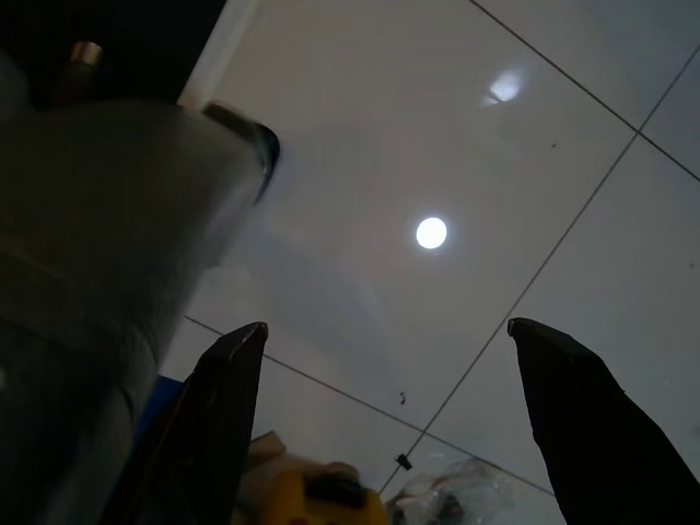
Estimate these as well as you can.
### The surface at (252, 386) — depth, in cm?
10.1 centimeters

### Could you estimate how far the surface at (405, 179) is from the camera, in cm?
61.4 centimeters

### quick q: the surface at (490, 301) under 40 centimeters from the cam?
nope

